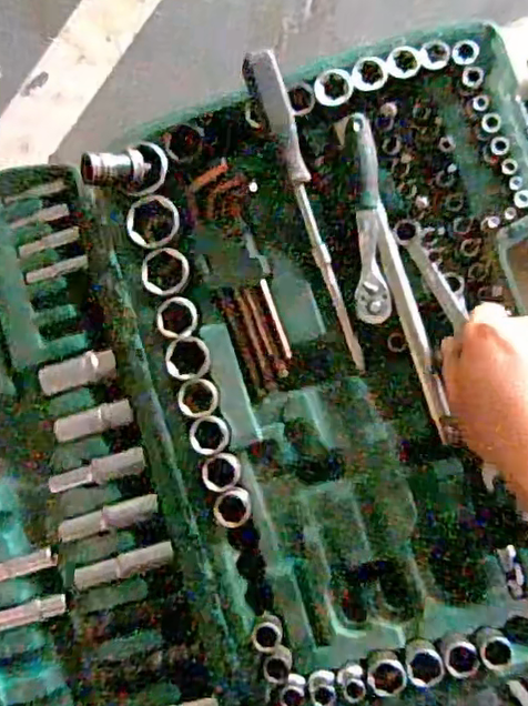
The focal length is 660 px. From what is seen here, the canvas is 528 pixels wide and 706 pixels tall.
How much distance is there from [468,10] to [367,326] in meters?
1.005

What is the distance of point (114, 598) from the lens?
1.570ft

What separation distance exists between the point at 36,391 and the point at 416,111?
34.2 cm

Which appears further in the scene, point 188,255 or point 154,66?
point 154,66

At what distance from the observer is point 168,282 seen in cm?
47.4

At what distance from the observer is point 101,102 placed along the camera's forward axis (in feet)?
4.060

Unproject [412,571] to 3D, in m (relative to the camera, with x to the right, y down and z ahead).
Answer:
(0.103, 0.152, 0.471)

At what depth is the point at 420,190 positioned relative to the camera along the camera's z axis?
1.555ft

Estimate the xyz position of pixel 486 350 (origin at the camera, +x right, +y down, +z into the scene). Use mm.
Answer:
(130, -2, 396)

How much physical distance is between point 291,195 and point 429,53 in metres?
0.140

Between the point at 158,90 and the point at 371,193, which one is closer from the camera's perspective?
the point at 371,193

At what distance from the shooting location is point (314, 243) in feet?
1.557

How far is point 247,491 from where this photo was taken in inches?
18.75

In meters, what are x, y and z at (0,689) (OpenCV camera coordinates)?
(-0.190, 0.243, 0.476)

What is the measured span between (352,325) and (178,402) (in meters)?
0.136

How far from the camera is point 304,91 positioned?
474 millimetres

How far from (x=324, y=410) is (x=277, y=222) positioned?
0.455 feet

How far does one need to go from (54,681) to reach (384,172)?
43.6cm

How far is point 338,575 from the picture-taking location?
1.555 feet

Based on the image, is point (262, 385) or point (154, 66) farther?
point (154, 66)

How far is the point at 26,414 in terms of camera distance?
0.487 m
